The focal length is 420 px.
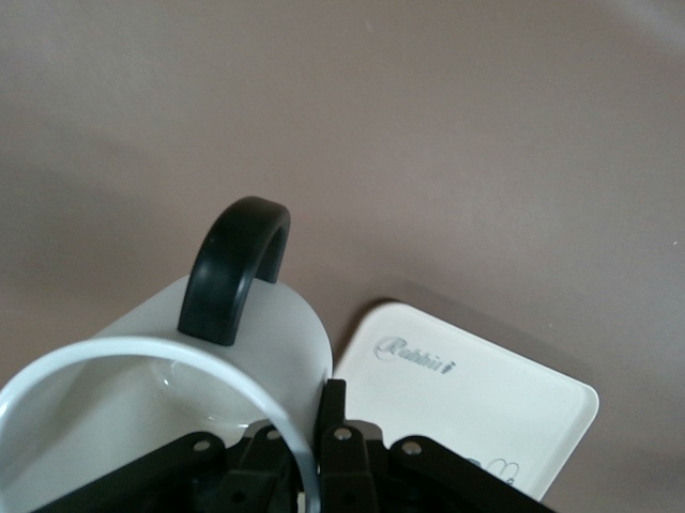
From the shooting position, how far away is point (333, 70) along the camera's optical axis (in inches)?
12.94

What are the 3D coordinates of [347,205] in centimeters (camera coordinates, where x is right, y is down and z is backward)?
(0.1, -4.8, -35.9)

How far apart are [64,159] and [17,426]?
9.86 inches

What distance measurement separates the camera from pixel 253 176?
33.8 cm

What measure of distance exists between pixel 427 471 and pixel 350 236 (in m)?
0.276

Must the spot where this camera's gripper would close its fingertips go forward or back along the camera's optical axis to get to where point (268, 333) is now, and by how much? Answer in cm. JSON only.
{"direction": "back", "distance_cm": 2.9}

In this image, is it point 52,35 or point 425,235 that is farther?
point 425,235

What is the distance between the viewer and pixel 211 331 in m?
0.113

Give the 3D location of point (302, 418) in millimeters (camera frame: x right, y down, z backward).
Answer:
(-12, 45, -118)

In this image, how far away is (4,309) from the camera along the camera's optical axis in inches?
12.85

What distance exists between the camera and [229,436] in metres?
0.191

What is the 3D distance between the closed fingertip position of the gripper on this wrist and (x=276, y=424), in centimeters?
5.7

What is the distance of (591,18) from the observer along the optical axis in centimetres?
35.8

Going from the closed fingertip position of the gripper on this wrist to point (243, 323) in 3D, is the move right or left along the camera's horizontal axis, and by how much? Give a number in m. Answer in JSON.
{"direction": "left", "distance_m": 0.022}

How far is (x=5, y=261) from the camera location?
12.51 inches

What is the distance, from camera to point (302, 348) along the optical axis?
14.7cm

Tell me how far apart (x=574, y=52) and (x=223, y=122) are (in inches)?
12.18

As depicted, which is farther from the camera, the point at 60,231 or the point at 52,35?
the point at 60,231

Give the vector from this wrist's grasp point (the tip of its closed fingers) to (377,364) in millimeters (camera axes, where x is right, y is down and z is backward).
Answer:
(40, 38, -234)

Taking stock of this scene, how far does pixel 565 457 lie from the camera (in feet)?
1.553

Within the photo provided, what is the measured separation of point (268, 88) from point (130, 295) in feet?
0.667

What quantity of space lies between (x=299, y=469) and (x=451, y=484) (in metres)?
0.045

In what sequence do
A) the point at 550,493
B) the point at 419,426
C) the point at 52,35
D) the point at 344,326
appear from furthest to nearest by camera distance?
the point at 550,493 > the point at 419,426 > the point at 344,326 > the point at 52,35

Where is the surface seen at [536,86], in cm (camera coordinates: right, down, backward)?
(16.9, -15.5, -36.4)

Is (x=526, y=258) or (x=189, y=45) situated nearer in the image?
(x=189, y=45)

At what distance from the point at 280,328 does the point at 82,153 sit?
0.862 ft

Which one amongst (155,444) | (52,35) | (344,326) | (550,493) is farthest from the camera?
(550,493)
